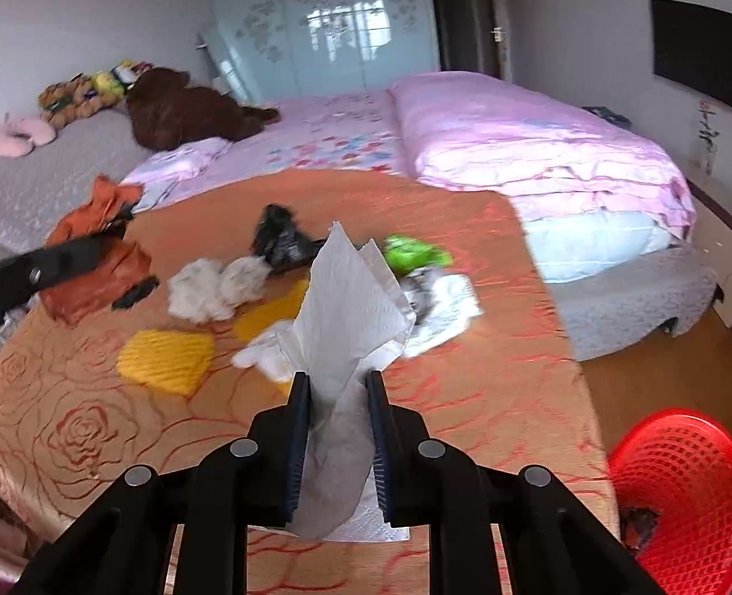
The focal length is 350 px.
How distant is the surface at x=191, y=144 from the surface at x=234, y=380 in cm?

137.7

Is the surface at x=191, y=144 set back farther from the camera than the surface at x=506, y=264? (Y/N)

Y

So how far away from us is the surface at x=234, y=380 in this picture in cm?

22.2

